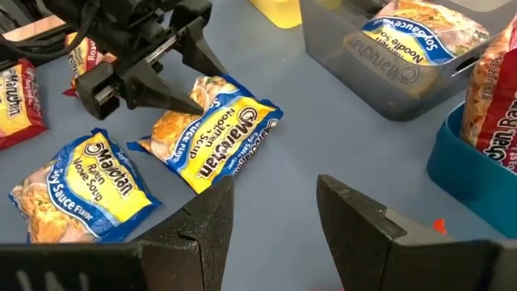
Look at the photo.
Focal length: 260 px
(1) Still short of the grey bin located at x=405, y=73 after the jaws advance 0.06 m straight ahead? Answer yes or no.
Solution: Yes.
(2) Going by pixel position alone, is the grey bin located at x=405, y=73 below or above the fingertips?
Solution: Above.
